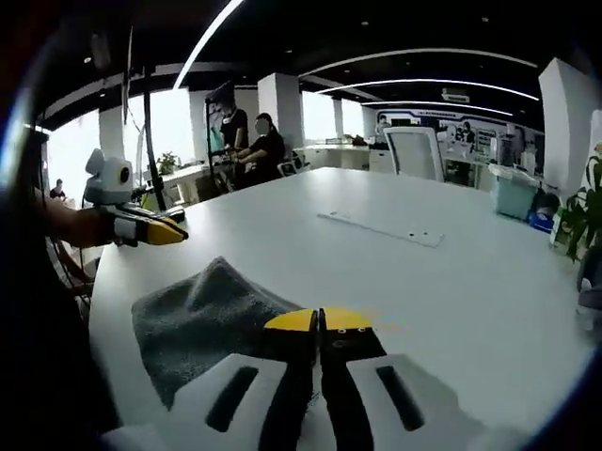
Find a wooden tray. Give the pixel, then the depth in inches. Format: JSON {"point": null, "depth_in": null}
Give the pixel coordinates of a thin white strip. Format: JSON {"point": [381, 228]}
